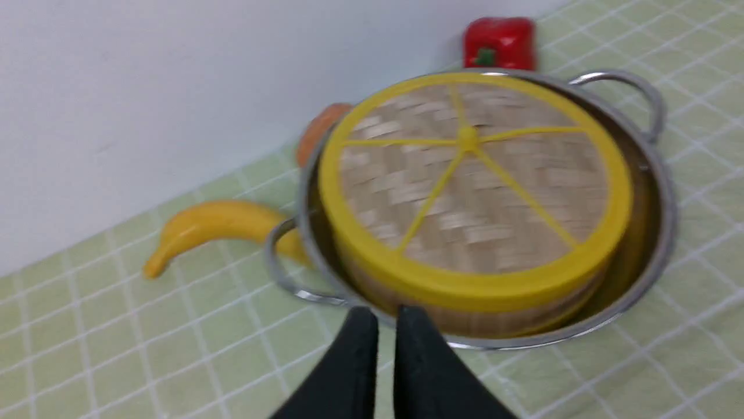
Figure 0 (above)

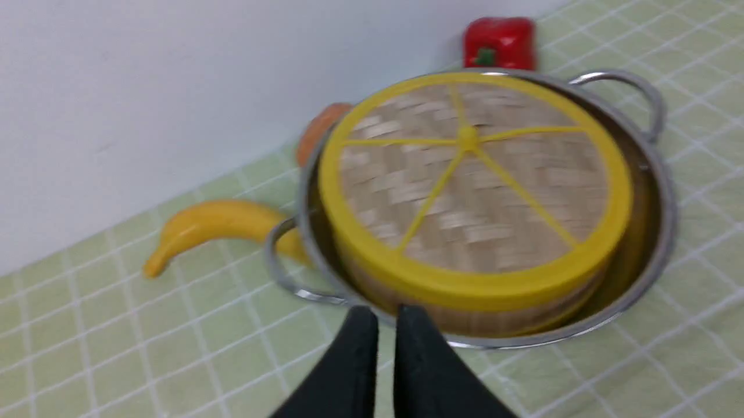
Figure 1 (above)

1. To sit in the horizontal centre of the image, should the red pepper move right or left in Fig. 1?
left
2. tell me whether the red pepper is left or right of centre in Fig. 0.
right
